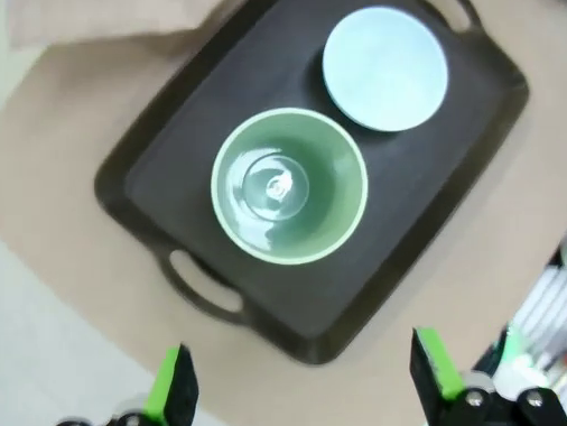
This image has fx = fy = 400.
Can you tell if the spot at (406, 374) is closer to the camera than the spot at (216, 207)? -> no
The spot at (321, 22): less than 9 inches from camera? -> no
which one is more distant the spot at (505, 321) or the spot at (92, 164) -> The spot at (505, 321) is farther.
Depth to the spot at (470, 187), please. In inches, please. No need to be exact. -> The camera is 15 inches from the spot at (470, 187).
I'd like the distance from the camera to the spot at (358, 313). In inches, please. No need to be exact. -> It's 15 inches away.
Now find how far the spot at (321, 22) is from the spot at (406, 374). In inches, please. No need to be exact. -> It's about 15 inches.
